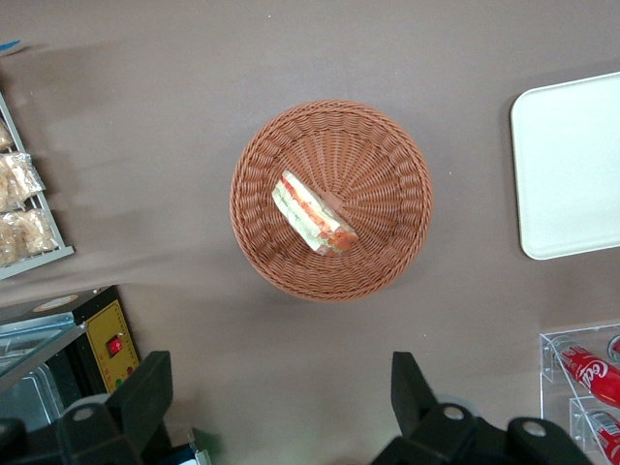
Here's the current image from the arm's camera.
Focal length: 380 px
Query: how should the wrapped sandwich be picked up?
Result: gently, so it doesn't get squashed
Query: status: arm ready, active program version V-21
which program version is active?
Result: V-21
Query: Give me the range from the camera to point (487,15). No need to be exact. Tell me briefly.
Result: Looks like 537 millimeters.
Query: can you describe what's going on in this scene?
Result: a wrapped sandwich sits in a round wicker basket on a plain grey surface, with an empty white tray off to the right. there are bagged food items on a rack at the left, a black and yellow machine below that, and red bottles in a clear holder at the lower right. black gripper fingers show along the bottom edge.
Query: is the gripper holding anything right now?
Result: no, it looks empty
